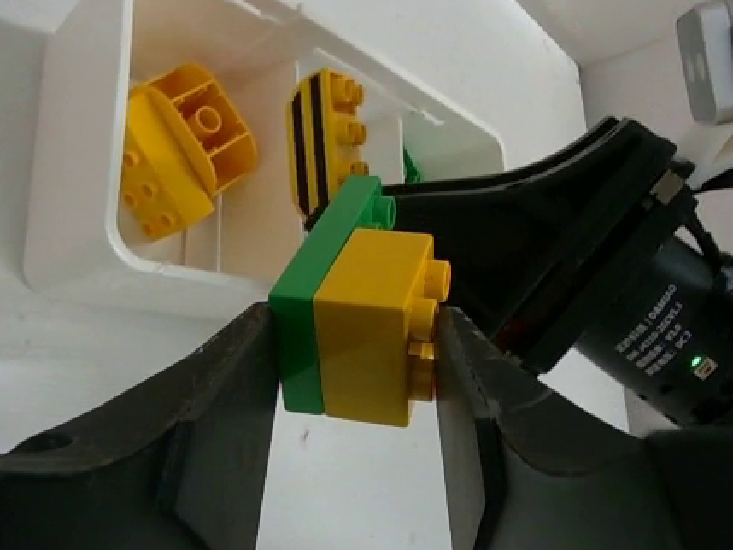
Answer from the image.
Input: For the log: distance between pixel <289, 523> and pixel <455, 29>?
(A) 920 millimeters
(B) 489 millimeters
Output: B
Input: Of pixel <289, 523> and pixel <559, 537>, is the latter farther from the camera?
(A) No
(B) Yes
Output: A
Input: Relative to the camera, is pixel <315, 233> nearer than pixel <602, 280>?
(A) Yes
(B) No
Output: A
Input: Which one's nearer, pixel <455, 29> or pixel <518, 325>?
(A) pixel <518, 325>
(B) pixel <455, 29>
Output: A
